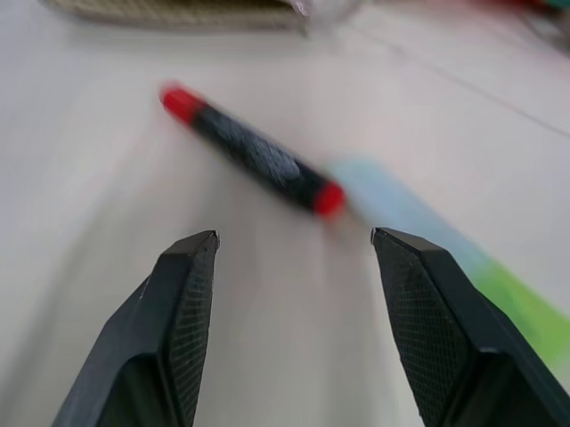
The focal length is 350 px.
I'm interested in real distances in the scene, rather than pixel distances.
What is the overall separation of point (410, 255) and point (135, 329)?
2.25 inches

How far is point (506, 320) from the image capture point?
60mm

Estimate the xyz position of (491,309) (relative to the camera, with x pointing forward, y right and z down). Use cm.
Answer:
(6.1, 3.7, 1.7)

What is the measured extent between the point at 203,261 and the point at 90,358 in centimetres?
3.1

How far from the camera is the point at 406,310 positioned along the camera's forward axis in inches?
3.09

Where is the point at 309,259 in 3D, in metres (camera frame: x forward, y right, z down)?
(0.146, 0.012, 0.019)

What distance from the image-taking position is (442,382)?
0.209ft

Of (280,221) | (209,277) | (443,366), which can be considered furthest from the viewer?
(280,221)

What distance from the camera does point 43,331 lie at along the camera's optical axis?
121mm

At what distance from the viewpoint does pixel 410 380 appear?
7.7 centimetres

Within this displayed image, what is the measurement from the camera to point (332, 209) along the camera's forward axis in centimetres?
16.0

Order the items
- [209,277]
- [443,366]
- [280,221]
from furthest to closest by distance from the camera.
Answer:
1. [280,221]
2. [209,277]
3. [443,366]

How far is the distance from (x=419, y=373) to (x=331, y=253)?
0.08 m

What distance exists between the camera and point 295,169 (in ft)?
0.54

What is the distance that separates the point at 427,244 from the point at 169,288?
0.06 m

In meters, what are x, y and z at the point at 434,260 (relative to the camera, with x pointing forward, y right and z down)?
(0.072, 0.032, 0.010)

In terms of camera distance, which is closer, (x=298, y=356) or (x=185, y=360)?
(x=185, y=360)

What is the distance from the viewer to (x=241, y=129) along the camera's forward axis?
0.589 ft

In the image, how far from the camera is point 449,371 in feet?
0.20

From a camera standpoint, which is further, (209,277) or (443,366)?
(209,277)

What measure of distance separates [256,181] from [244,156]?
1.5cm

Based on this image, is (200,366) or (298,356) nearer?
(200,366)
